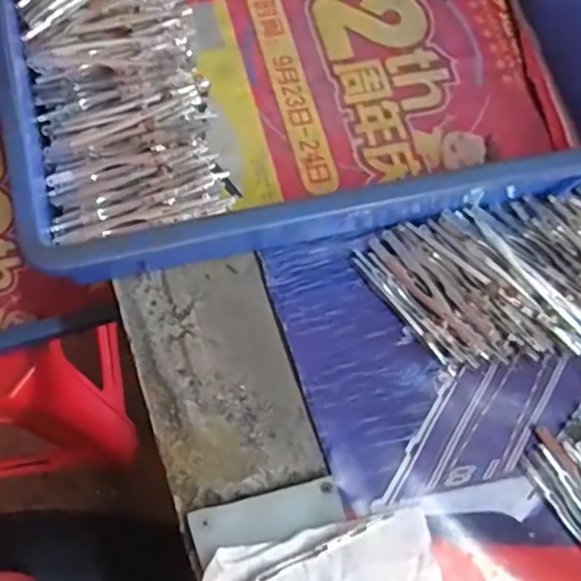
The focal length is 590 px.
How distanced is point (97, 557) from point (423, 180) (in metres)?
0.371

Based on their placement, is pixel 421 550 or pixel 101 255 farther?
pixel 421 550

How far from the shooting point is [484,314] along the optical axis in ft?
1.400

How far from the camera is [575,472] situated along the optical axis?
0.404 m

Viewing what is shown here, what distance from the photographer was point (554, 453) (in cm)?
40.8

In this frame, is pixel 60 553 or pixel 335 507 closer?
pixel 335 507

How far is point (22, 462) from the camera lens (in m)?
0.810

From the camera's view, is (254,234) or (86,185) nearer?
(86,185)

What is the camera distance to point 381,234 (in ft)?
1.445

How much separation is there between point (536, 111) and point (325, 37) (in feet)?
0.568

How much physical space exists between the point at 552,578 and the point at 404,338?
171 millimetres

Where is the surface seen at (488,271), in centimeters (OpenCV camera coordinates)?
(13.3, -1.2, 43.4)

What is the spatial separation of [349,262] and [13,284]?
33.6 cm

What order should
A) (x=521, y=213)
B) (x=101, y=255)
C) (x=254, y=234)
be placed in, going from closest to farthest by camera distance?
1. (x=101, y=255)
2. (x=254, y=234)
3. (x=521, y=213)

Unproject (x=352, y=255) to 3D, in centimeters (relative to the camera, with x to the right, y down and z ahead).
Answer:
(4.2, -2.4, 43.4)

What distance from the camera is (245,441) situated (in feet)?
1.232

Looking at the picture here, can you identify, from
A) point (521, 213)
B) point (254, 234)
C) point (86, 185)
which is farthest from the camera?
point (521, 213)

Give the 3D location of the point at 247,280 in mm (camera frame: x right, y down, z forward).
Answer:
(-32, -6, 413)

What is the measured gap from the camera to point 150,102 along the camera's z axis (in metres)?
0.390

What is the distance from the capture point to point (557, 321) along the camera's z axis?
42.6 cm

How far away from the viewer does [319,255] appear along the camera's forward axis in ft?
1.408

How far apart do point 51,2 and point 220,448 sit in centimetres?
32.6

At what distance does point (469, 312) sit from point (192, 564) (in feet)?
0.813
